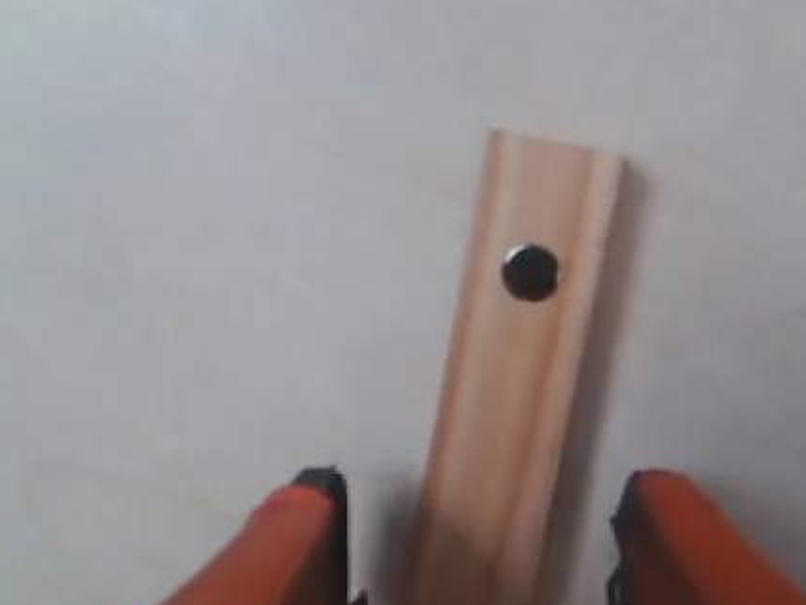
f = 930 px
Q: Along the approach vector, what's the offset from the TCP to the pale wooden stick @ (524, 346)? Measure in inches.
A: 0.4 inches
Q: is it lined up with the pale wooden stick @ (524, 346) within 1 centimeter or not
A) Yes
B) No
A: B
